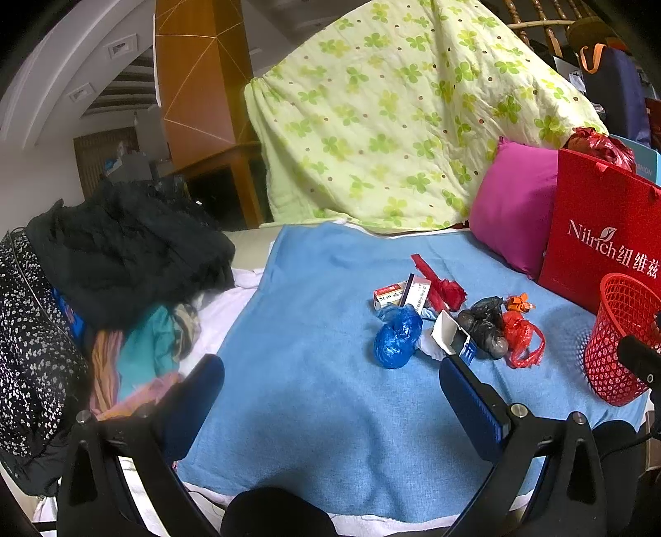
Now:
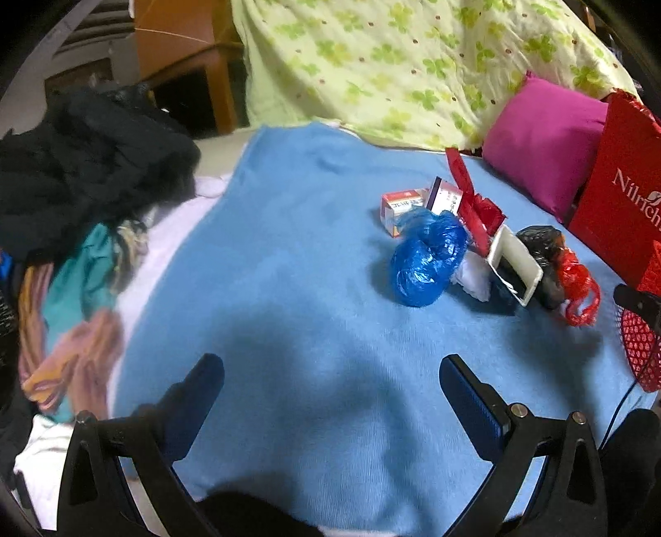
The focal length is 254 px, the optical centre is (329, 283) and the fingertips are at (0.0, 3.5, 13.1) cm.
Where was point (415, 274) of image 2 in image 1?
[387, 348]
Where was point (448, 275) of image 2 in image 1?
[412, 346]
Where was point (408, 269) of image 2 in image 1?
[383, 346]
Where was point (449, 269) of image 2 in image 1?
[409, 344]
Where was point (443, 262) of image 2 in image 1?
[403, 340]
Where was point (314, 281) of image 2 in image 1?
[326, 356]
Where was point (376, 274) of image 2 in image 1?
[368, 349]
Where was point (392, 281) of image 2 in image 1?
[374, 354]
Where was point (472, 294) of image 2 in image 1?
[431, 356]
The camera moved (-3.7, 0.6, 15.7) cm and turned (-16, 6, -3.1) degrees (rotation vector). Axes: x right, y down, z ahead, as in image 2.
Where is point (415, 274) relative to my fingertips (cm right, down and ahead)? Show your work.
Match in image 1: (387, 348)
Lens distortion: small
With the camera's turn undone = (387, 348) rotated by (16, -6, 3.1) degrees = (357, 277)
Disparity in x = 357 - 415 = -58 px
Pixels from centre = 357 - 329 = 28 px
Depth = (focal length * move right - pixels from centre * move ahead) / disparity = (254 * (-3.7) - 28 * 15.7) / (-58) = (-939.8 - 439.6) / (-58) = -1379.4 / (-58) = 23.8 cm
Right of the camera: about 8.4 cm
Down from the camera: about -0.9 cm
From the fingertips = (right, down, depth) - fingertips = (8.4, -0.9, 23.8) - (0.0, 3.5, 13.1) = (8.4, -4.4, 10.7) cm
Would closing now pinch that exact spot? no
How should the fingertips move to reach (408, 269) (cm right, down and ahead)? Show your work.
Match in image 1: (383, 346)
Lens distortion: small
With the camera's turn undone = (383, 346) rotated by (16, -6, 3.1) degrees = (353, 275)
Disparity in x = 353 - 408 = -55 px
Pixels from centre = 353 - 329 = 24 px
Depth = (focal length * move right - pixels from centre * move ahead) / disparity = (254 * (-3.7) - 24 * 15.7) / (-55) = (-939.8 - 376.8) / (-55) = -1316.6 / (-55) = 23.9 cm
Right of the camera: about 7.7 cm
Down from the camera: about -1.3 cm
From the fingertips = (right, down, depth) - fingertips = (7.7, -1.3, 23.9) - (0.0, 3.5, 13.1) = (7.7, -4.8, 10.8) cm
Would closing now pinch that exact spot? no
